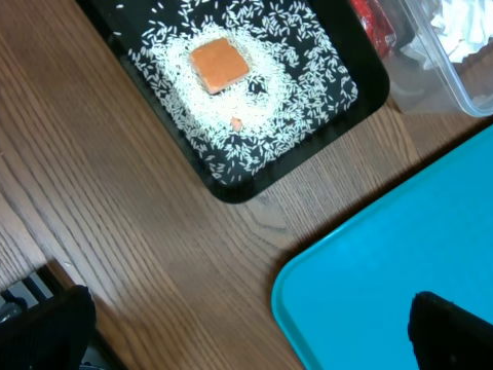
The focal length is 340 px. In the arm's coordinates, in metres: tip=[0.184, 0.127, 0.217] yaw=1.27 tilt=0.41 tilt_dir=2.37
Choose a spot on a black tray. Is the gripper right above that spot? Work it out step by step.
Black tray: pixel (337, 16)
Where the gripper would land: (206, 199)
Gap right in the image ≈ 0.116 m
Gap up in the image ≈ 0.166 m
Image right, in the arm's axes = (cos(yaw), sin(yaw)) = (cos(1.27), sin(1.27)) = (0.296, 0.955)
Image up, in the arm's axes = (-sin(yaw), cos(yaw)) = (-0.955, 0.296)
Move = gap right * image right + gap up * image up = 0.116 * (0.296, 0.955) + 0.166 * (-0.955, 0.296) = (-0.124, 0.160) m
Goal = tip + move = (0.184, 0.127) + (-0.124, 0.160) = (0.060, 0.287) m
Length of the move = sqrt((-0.124)^2 + 0.160^2) = 0.202 m
Lined up (within 0.02 m)? 0.202 >= 0.02, so no
